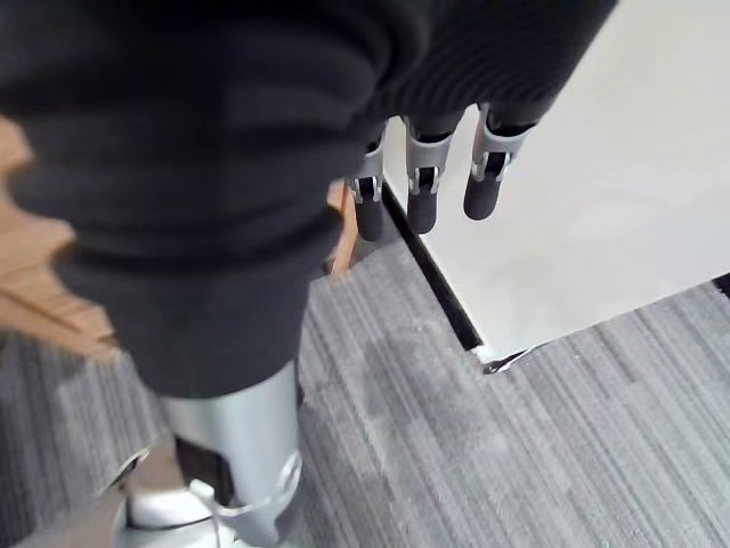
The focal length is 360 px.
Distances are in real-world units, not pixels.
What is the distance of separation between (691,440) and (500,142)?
826mm

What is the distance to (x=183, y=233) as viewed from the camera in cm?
7.4

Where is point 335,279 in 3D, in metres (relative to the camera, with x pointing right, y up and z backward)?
(-0.023, 0.024, -0.696)

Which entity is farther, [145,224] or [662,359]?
[662,359]

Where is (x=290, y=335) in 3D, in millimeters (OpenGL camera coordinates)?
(-17, -13, -106)

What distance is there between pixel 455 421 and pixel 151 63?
0.647m

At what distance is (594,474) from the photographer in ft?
1.968

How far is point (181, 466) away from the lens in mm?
136

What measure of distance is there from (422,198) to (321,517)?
1.706ft

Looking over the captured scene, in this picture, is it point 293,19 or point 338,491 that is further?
point 338,491

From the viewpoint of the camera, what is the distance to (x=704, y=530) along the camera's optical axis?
58.1 cm

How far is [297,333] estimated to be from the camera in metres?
0.110

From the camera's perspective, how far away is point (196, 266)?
0.248 ft

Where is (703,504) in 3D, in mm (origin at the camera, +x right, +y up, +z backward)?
(605, -362, -600)

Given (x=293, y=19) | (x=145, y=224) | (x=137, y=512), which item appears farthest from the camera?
(x=137, y=512)

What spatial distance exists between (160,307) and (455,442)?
613mm

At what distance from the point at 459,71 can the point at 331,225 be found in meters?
0.040

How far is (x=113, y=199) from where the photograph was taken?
0.068 meters

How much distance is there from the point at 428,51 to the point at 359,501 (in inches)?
23.57

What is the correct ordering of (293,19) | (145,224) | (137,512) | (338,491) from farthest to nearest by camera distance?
(338,491)
(137,512)
(145,224)
(293,19)

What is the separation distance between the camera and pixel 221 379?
0.334 feet

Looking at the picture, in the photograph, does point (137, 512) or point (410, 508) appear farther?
point (410, 508)

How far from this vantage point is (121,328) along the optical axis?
0.082 m
